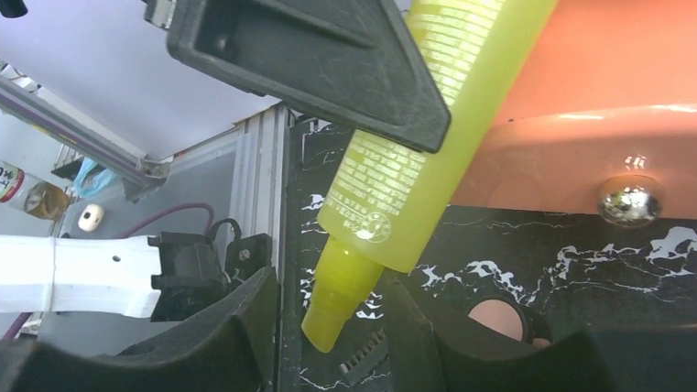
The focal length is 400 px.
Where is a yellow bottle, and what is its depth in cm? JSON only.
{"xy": [474, 36], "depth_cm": 11.5}
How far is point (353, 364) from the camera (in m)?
0.396
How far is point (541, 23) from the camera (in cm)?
11.9
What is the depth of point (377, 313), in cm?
41.0
